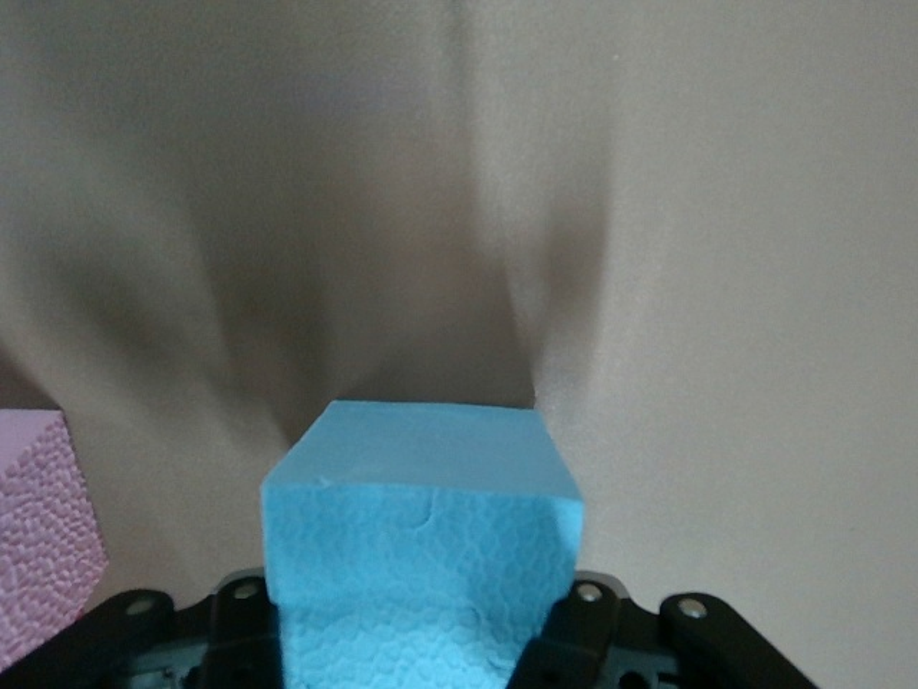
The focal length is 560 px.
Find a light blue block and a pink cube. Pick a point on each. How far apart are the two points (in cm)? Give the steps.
Light blue block: at (422, 523), depth ≈ 10.2 cm
Pink cube: at (52, 553), depth ≈ 14.8 cm
Difference in the image plane ≈ 10.5 cm
Depth difference = 14.8 - 10.2 = 4.6 cm
Straight-line distance = sqrt(difference in the image plane^2 + depth difference^2) = sqrt(10.5^2 + 4.6^2) = 11.5 cm
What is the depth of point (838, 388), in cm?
16.8
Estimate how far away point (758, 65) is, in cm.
12.2
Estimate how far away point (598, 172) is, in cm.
13.1
